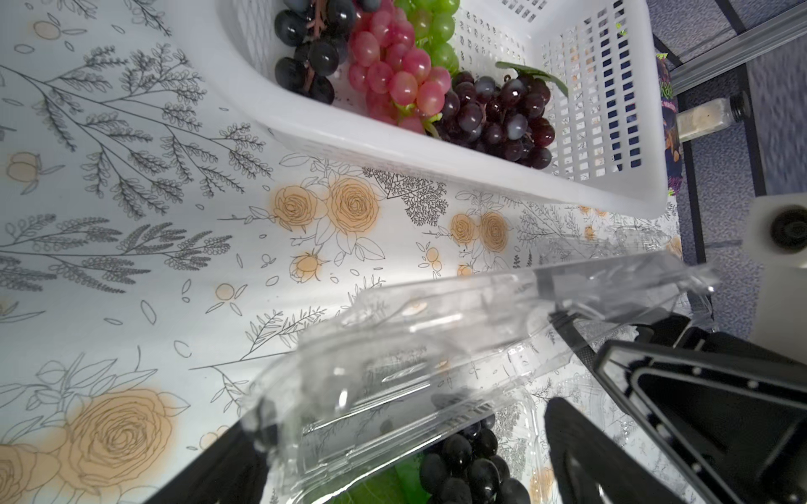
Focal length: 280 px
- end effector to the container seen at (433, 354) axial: 111 millimeters
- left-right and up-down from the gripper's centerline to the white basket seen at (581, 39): right 185 millimeters / up 140 millimeters
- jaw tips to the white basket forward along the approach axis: 302 millimeters
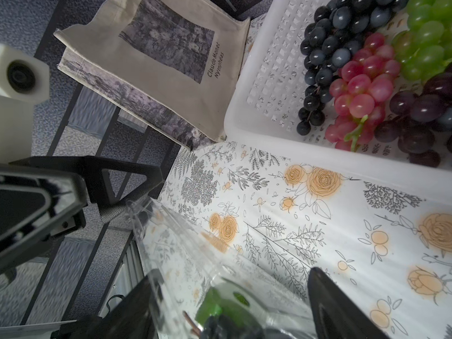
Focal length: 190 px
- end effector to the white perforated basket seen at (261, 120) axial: 183 millimeters
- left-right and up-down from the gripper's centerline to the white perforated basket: right 35 millimeters / up 32 millimeters
